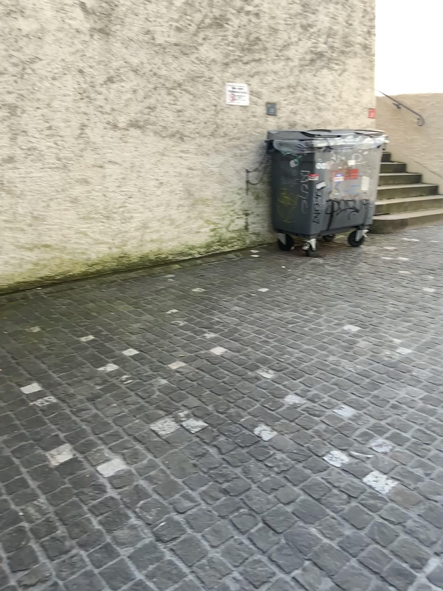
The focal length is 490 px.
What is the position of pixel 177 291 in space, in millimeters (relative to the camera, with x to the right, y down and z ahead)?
(-391, -25, 4305)

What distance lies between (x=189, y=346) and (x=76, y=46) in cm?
285

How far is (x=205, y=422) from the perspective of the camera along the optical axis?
2.36 meters

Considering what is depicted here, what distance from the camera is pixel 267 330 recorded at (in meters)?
3.44

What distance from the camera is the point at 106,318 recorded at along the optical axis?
144 inches

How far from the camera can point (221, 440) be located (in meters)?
2.22

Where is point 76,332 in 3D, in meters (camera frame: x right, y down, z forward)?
(-1.02, 0.27, 3.43)

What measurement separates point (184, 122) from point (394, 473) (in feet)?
13.1

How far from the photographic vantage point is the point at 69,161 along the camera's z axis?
4336mm

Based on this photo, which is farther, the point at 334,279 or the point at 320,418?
the point at 334,279

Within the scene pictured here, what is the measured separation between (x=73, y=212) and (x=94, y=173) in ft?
1.34

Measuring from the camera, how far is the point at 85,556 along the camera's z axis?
63.8 inches

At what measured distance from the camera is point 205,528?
1727 millimetres

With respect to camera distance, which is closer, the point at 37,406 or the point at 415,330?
the point at 37,406

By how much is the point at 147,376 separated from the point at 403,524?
1.55 m

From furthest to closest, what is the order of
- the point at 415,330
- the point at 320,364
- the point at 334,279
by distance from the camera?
1. the point at 334,279
2. the point at 415,330
3. the point at 320,364

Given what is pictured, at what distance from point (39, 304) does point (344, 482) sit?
2.92m

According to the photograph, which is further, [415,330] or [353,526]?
[415,330]

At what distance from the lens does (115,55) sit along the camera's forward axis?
4410 millimetres

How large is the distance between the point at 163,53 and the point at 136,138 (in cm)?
86

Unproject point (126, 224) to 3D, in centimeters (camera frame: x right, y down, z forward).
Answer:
(-93, -68, 478)

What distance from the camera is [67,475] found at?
2.00m

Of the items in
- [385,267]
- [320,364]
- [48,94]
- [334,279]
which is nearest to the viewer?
[320,364]
